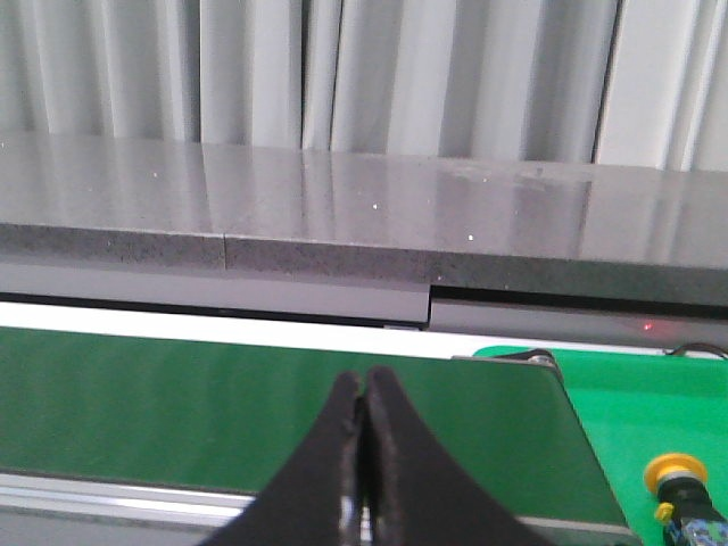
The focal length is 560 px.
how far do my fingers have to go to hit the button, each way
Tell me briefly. Go 182 mm right, 194 mm down and 172 mm forward.
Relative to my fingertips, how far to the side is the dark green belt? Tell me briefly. I'd say 86 mm left.
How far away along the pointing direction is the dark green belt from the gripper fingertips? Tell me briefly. Roughly 199 mm ahead of the tips.
